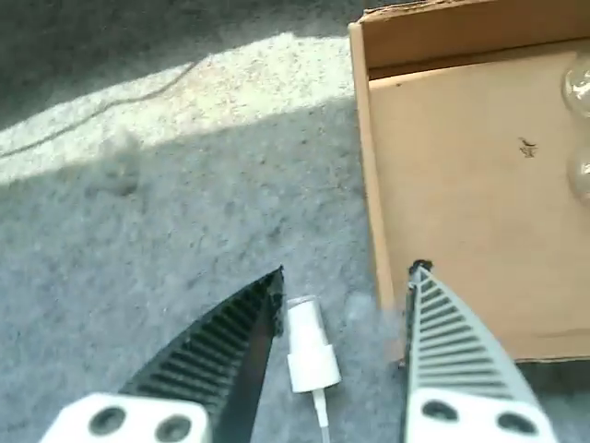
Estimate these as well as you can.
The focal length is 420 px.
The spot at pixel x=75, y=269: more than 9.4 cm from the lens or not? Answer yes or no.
yes
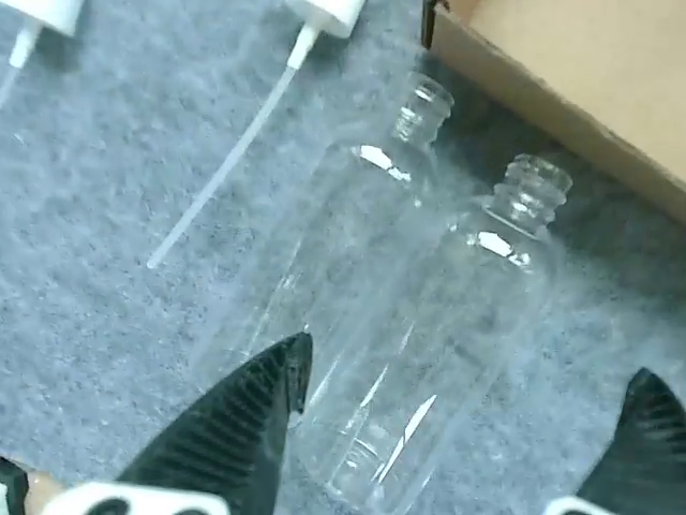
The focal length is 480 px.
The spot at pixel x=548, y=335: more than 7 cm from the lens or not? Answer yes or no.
yes
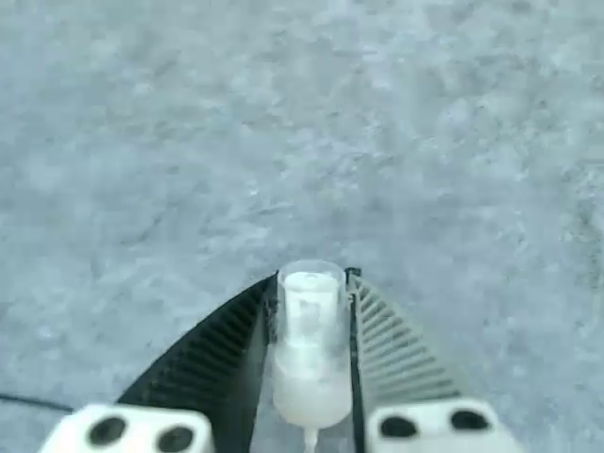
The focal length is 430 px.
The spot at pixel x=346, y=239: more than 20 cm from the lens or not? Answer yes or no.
no
